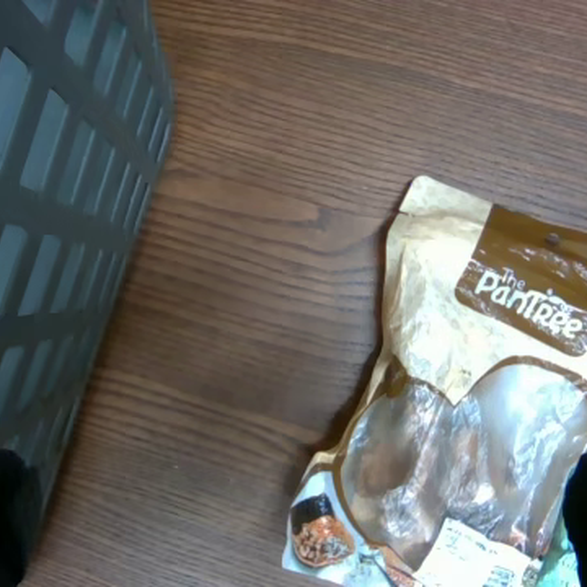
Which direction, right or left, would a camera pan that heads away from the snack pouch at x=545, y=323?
left
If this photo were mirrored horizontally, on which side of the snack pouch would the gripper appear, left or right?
right
